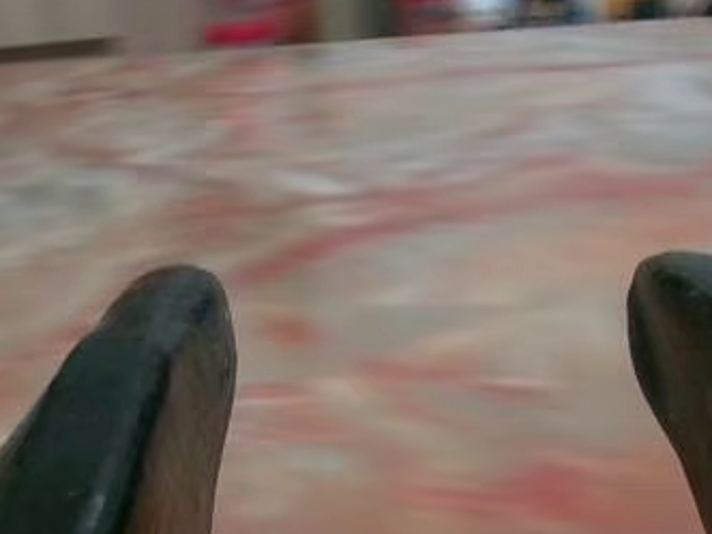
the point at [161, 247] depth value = 17.2 inches
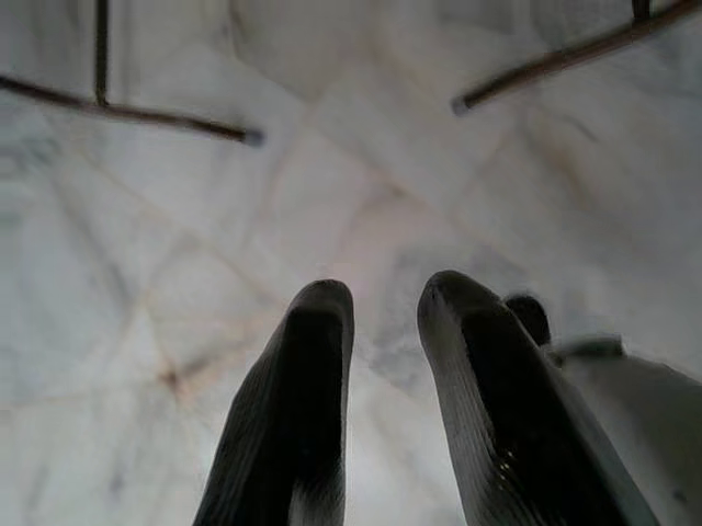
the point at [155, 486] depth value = 31.0 inches
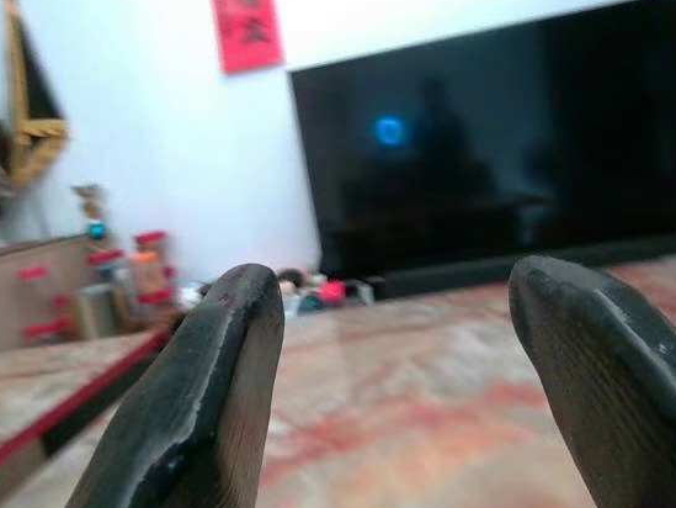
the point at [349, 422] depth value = 18.4 inches
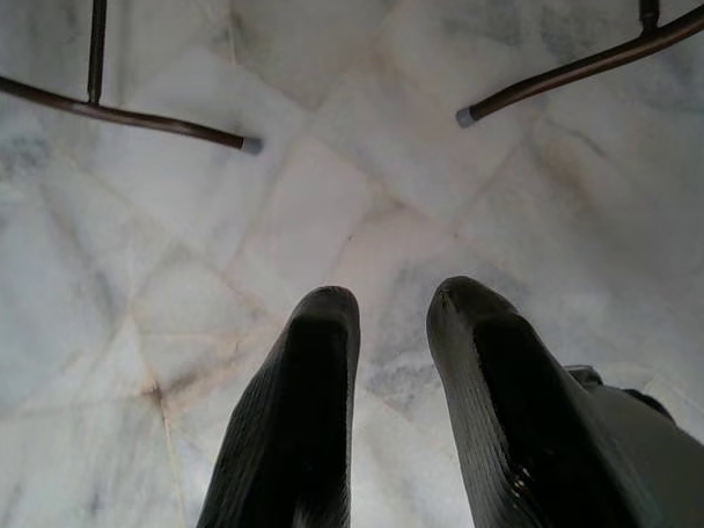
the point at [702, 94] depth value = 24.5 inches
